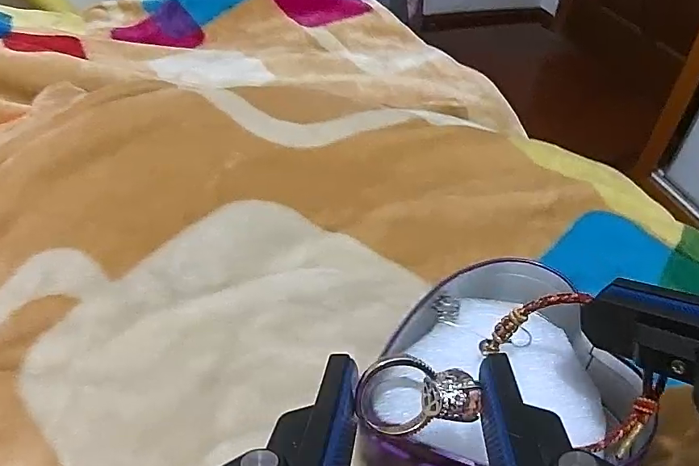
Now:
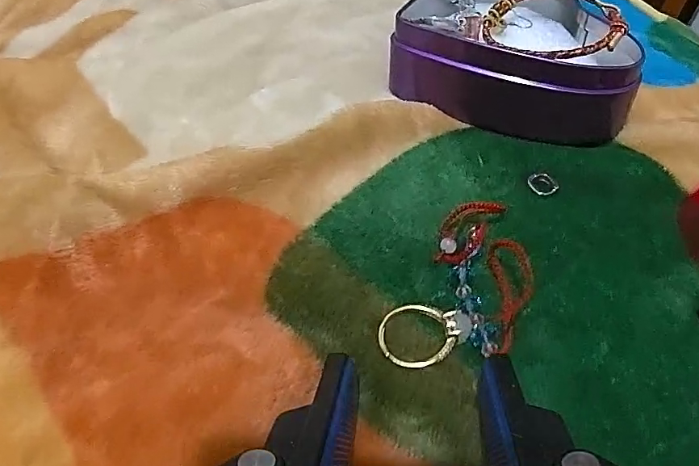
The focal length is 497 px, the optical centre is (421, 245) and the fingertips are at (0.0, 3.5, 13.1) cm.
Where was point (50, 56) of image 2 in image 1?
out of view
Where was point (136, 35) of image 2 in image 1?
[79, 332]
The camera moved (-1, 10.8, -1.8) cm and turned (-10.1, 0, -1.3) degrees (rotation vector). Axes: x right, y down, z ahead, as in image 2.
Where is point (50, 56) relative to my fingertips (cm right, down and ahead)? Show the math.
Same point in image 1: out of view, so can't triangulate
Depth by eye ~ 17.5 cm
Right of the camera ~ -17.7 cm
Down from the camera ~ -9.0 cm
Offset = (right, down, depth) - fingertips = (-17.7, -9.0, 17.5) - (0.0, 3.5, 13.1) = (-17.7, -12.5, 4.4) cm
Is that point where the fingertips would close? no
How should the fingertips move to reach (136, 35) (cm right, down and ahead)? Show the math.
Same point in image 1: (79, 332)
Lens distortion: too large to triangulate
Depth by eye ~ 19.4 cm
Right of the camera ~ -13.6 cm
Down from the camera ~ -10.1 cm
Offset = (right, down, depth) - fingertips = (-13.6, -10.1, 19.4) - (0.0, 3.5, 13.1) = (-13.6, -13.6, 6.3) cm
Is that point where the fingertips would close? no
